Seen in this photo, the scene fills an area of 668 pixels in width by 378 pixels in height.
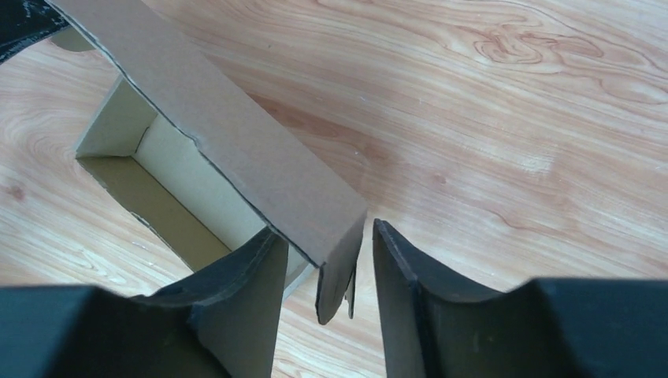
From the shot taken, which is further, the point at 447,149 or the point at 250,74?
the point at 250,74

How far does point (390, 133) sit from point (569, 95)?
0.123 meters

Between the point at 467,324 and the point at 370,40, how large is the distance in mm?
238

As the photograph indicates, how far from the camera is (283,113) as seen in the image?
262mm

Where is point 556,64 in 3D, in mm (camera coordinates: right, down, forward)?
(154, -84, 228)

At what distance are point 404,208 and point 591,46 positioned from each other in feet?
0.541

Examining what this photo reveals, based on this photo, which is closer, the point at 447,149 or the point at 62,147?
the point at 447,149

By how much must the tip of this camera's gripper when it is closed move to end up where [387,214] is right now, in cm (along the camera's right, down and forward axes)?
(4.9, 0.3, 10.4)

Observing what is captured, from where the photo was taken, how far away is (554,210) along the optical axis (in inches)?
9.21

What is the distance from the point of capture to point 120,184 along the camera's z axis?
0.824 ft

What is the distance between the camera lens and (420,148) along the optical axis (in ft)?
0.809

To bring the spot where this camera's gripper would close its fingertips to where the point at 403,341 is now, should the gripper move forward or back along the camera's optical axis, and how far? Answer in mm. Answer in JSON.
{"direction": "back", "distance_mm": 75}

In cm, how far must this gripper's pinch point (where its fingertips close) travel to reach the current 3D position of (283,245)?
2.9

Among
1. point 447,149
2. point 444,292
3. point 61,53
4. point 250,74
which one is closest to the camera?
point 444,292

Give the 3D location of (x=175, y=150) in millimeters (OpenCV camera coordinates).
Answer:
(-127, -30, 275)

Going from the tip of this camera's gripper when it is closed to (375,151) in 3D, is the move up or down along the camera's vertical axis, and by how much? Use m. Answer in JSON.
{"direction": "up", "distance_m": 0.044}

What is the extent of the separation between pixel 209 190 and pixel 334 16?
0.548 feet

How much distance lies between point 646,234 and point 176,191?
0.344m

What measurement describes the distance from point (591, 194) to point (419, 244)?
121 millimetres

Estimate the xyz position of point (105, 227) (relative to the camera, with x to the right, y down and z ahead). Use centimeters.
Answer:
(-19.8, 3.6, 29.4)

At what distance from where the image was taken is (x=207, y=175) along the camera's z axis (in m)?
0.273

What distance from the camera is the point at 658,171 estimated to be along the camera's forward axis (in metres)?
0.222

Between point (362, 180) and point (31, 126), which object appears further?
point (31, 126)

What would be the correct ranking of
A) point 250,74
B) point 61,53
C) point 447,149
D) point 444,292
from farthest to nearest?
1. point 61,53
2. point 250,74
3. point 447,149
4. point 444,292

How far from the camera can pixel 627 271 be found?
0.229 meters

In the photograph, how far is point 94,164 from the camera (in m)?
0.251

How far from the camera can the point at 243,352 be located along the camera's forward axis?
0.069 metres
